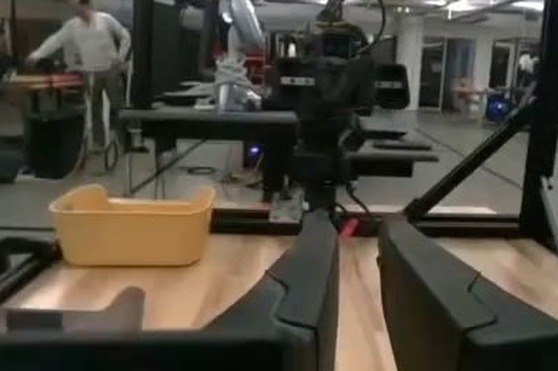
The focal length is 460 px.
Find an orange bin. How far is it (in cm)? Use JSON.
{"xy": [116, 230], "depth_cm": 58.8}
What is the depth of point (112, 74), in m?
5.05
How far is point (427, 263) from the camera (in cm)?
7.9
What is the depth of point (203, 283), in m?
0.58
